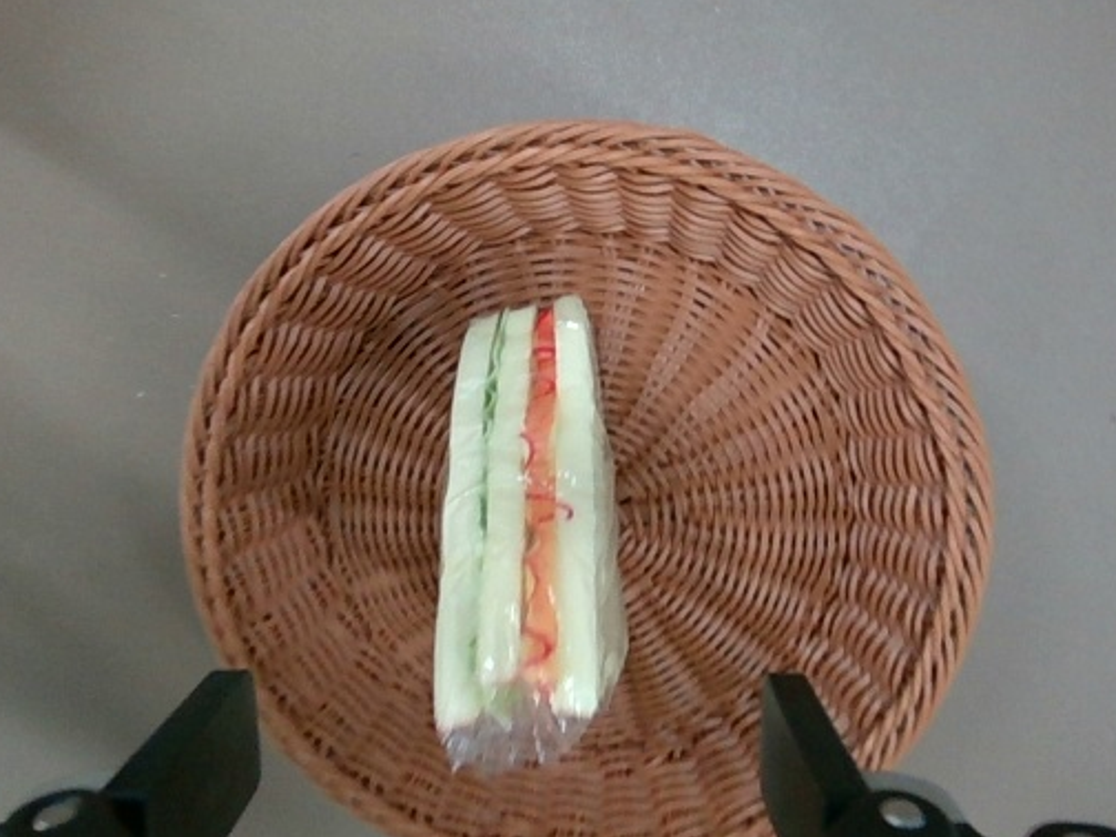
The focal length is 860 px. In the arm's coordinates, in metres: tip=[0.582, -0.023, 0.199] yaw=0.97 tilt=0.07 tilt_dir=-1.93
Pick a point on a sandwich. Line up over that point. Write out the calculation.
Sandwich: at (525, 543)
Going straight down, the gripper lands at: (561, 515)
Offset right in the picture: about -0.011 m
Offset up in the picture: about -0.007 m
Picture right, in the arm's axes = (cos(yaw), sin(yaw)) = (cos(0.97), sin(0.97)) = (0.565, 0.825)
Picture up, in the arm's axes = (-sin(yaw), cos(yaw)) = (-0.825, 0.565)
Move = offset right * picture right + offset up * picture up = -0.011 * (0.565, 0.825) + (-0.007) * (-0.825, 0.565) = (0.000, -0.013) m
New position = tip + move = (0.582, -0.023) + (0.000, -0.013) = (0.582, -0.036) m
Distance to move = sqrt(0.000^2 + (-0.013)^2) = 0.013 m
Lined up before the move (within 0.02 m)? 0.013 < 0.02, so yes
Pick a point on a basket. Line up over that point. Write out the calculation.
Basket: at (796, 534)
Going straight down, the gripper lands at: (561, 515)
Offset right in the picture: about 0.088 m
Offset up in the picture: about -0.032 m
Picture right, in the arm's axes = (cos(yaw), sin(yaw)) = (cos(0.97), sin(0.97)) = (0.565, 0.825)
Picture up, in the arm's axes = (-sin(yaw), cos(yaw)) = (-0.825, 0.565)
Move = offset right * picture right + offset up * picture up = 0.088 * (0.565, 0.825) + (-0.032) * (-0.825, 0.565) = (0.076, 0.055) m
New position = tip + move = (0.582, -0.023) + (0.076, 0.055) = (0.658, 0.032) m
Distance to move = sqrt(0.076^2 + 0.055^2) = 0.094 m
Lined up before the move (within 0.02 m)? 0.094 >= 0.02, so no
